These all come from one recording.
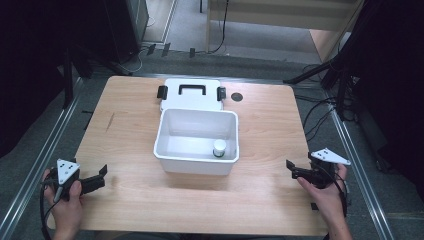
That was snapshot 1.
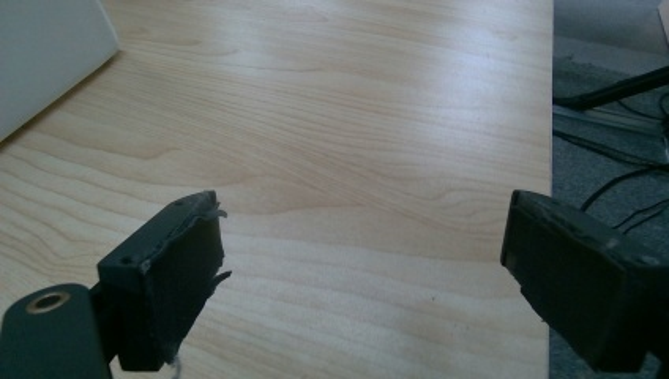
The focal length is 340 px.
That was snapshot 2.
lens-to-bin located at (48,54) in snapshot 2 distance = 0.197 m
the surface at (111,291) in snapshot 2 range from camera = 0.062 m
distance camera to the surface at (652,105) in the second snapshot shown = 1.056 m
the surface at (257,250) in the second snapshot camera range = 0.155 m
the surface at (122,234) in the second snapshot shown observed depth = 0.160 m
